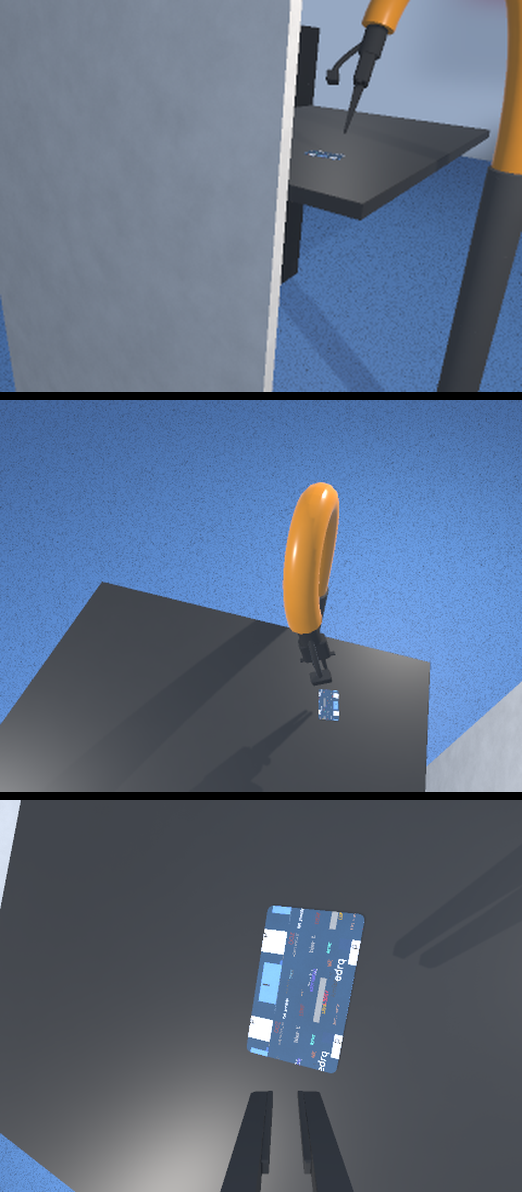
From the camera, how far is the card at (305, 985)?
6.4 in.
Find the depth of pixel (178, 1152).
7.9 in.
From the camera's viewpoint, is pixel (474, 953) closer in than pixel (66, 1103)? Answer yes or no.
Yes.
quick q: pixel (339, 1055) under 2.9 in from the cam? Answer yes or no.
No.
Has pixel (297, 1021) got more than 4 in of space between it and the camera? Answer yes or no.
Yes.
